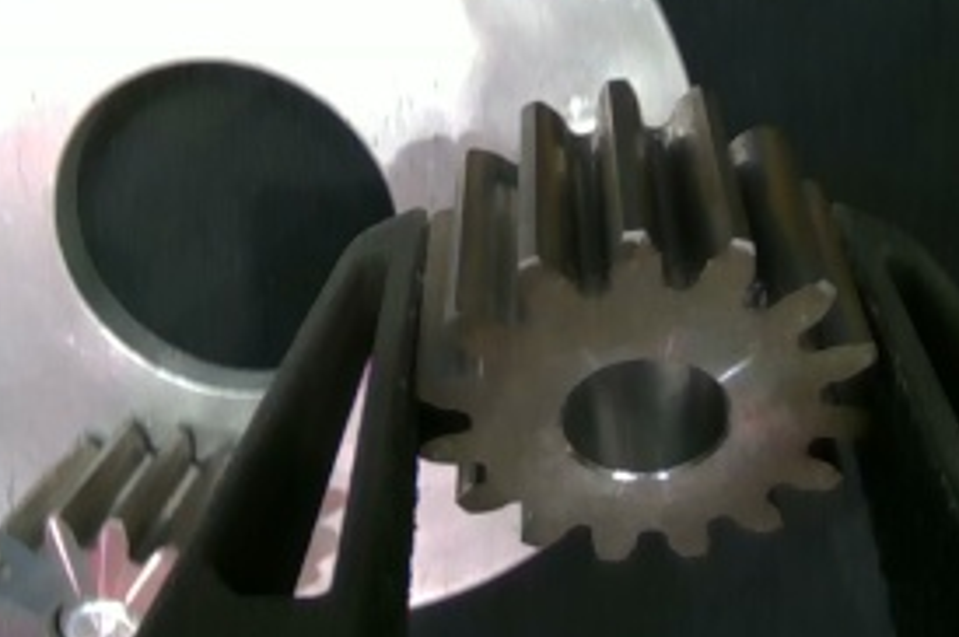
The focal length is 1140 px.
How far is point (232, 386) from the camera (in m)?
0.179
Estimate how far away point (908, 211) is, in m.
0.161
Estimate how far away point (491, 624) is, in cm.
19.6
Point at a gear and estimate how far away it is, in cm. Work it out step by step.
Location: (631, 379)
Endpoints: (636, 545), (661, 126)
Apparent size = √((661 - 636)² + (545 - 126)²) = 420 px
True size ≈ 4.1 cm
Depth = focal length × true size / apparent size = 1140 × 4.1 / 420 = 11.1 cm
